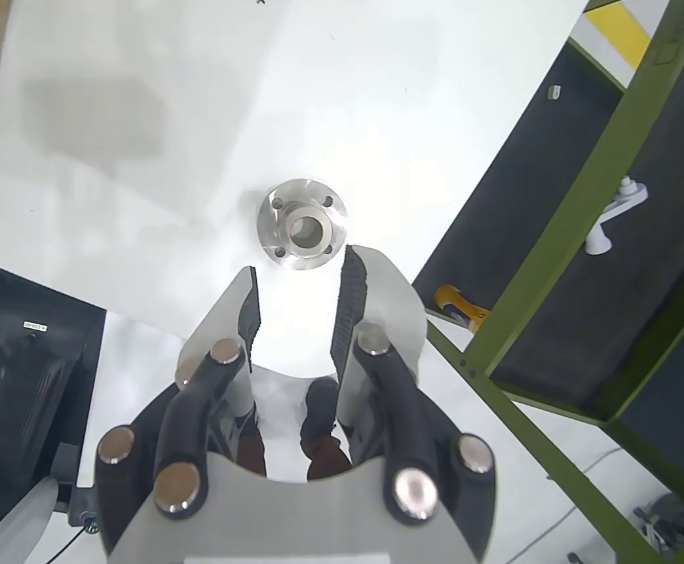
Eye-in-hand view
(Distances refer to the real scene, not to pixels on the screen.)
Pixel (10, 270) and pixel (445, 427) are 250mm apart.
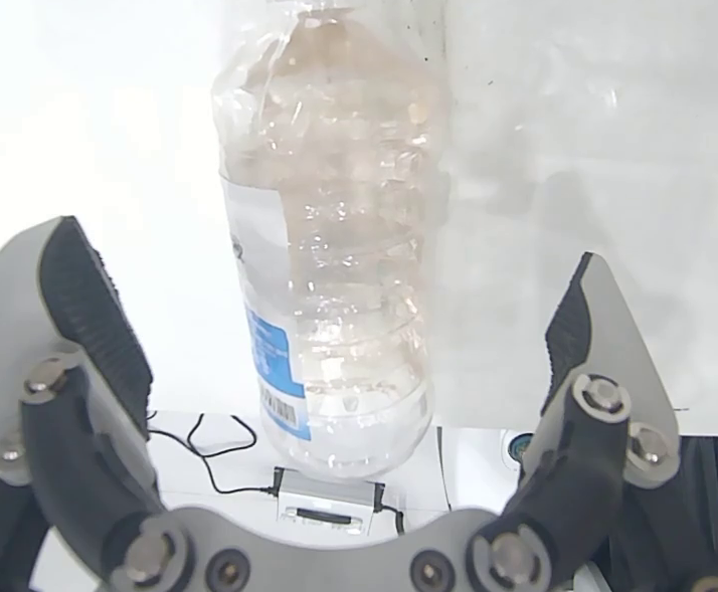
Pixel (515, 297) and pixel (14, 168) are 214mm apart.
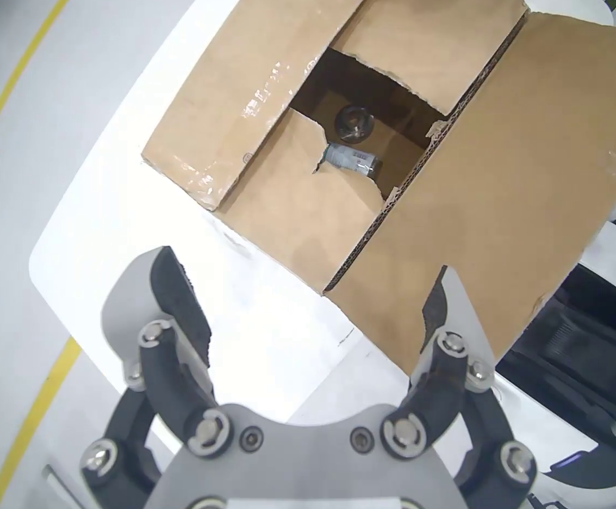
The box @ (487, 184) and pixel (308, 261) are 143mm apart.
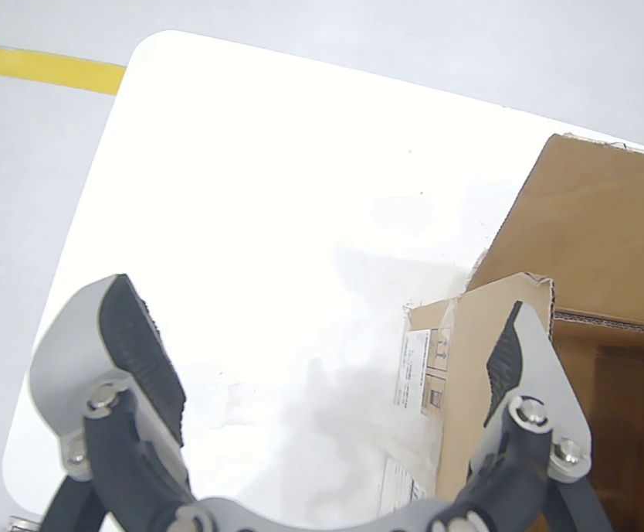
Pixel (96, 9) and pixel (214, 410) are 1377mm apart.
